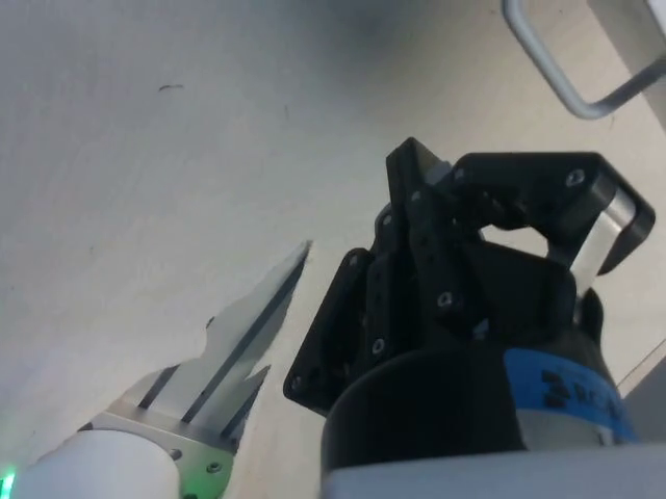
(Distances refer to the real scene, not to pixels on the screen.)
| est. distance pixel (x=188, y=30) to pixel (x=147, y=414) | 31 centimeters |
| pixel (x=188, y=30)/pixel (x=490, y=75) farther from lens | pixel (x=490, y=75) |
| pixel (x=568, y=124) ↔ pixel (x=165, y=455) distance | 42 centimeters |
